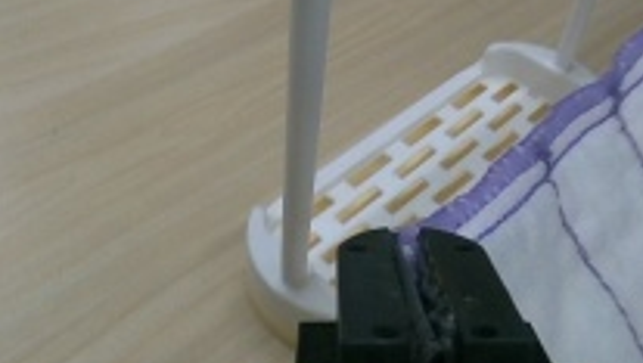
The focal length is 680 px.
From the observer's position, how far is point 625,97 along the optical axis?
7.02 inches

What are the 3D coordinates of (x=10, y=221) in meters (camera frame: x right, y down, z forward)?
(-0.109, 0.015, 0.242)

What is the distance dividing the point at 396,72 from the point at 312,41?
18.3cm

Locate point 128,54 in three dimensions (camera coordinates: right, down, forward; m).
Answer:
(-0.086, -0.057, 0.313)

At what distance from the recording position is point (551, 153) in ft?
0.53

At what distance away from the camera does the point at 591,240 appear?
166 mm

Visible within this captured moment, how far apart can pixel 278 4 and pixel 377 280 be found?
0.28 meters

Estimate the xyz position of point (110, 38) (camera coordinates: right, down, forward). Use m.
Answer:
(-0.097, -0.065, 0.321)

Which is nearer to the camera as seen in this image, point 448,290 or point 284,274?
point 448,290

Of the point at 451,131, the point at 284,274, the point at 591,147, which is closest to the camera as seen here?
the point at 591,147

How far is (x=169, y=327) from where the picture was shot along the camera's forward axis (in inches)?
8.43

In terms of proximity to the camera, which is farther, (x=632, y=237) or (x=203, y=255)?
(x=203, y=255)

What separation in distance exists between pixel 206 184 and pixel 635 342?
0.16 meters

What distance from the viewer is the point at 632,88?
180mm

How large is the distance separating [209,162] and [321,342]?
185 mm

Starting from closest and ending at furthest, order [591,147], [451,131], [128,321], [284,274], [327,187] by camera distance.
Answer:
[591,147] < [284,274] < [128,321] < [327,187] < [451,131]

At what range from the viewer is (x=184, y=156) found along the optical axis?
10.55 inches

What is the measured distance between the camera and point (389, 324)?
0.261 ft

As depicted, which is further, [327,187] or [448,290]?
[327,187]

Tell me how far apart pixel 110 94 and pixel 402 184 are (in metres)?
0.13

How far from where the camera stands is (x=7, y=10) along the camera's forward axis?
333 mm

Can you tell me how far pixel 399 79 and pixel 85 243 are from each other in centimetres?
15.3

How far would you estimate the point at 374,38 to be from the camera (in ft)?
1.08
